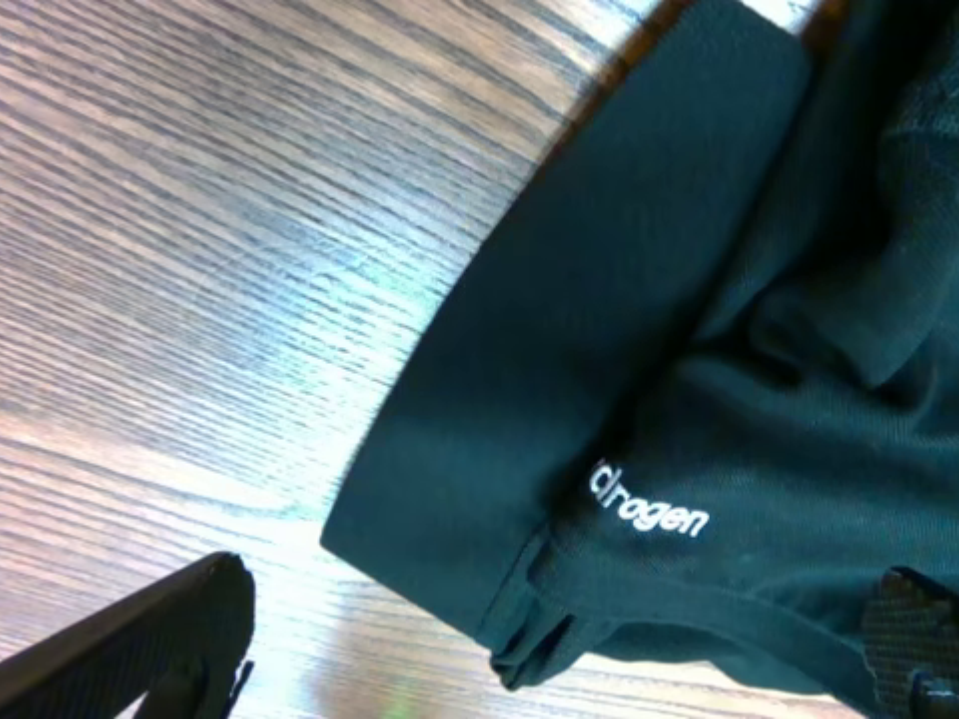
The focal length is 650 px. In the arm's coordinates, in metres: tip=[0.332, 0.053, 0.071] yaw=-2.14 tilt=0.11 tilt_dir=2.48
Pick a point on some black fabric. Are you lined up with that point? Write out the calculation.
Black fabric: at (856, 340)
Spot straight below the gripper: (564, 323)
Gap right in the picture ≈ 0.062 m
Gap up in the picture ≈ 0.010 m (measured in the arm's xy plane; from this camera angle, the point appears below the landing spot)
Picture right, in the arm's axes = (cos(yaw), sin(yaw)) = (cos(-2.14), sin(-2.14)) = (-0.539, -0.842)
Picture up, in the arm's axes = (-sin(yaw), cos(yaw)) = (0.842, -0.539)
Move = gap right · picture right + gap up · picture up = 0.062 · (-0.539, -0.842) + 0.010 · (0.842, -0.539) = (-0.025, -0.058) m
New position = tip + move = (0.332, 0.053) + (-0.025, -0.058) = (0.307, -0.005) m
Length of the move = √((-0.025)² + (-0.058)²) = 0.063 m
Lined up (within 0.02 m)? 0.063 ≥ 0.02, so no
